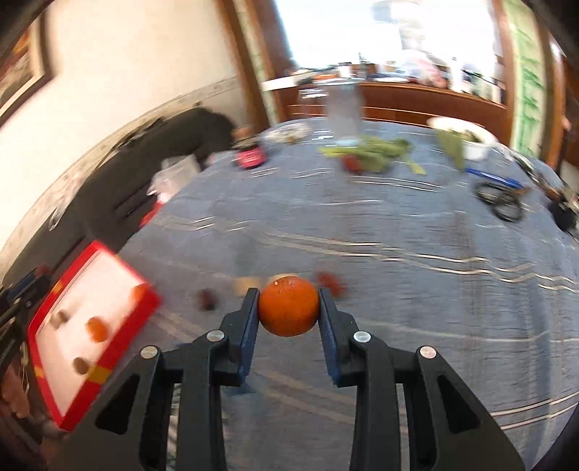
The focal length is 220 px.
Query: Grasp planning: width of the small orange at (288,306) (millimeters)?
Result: Around 30 millimeters.
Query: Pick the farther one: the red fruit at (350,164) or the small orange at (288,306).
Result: The red fruit.
